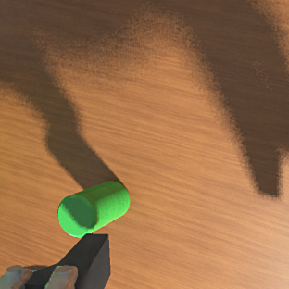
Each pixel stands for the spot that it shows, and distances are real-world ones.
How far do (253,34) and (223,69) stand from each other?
20mm

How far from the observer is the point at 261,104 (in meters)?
0.173

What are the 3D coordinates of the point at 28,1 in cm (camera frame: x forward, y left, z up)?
(21.9, 6.0, 7.5)

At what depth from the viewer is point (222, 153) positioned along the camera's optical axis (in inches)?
7.19

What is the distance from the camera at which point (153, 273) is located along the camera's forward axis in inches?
8.00

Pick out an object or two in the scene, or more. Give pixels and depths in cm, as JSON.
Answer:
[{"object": "cylinder", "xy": [93, 208], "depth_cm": 17.2}]

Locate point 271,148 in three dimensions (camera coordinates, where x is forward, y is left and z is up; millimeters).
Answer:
(173, -59, -2)

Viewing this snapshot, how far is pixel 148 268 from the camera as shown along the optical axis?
20.4cm

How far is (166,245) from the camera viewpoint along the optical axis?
0.199m

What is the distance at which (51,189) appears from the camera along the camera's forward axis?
0.224 meters

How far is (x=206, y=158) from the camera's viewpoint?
0.186 metres

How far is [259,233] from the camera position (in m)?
0.178
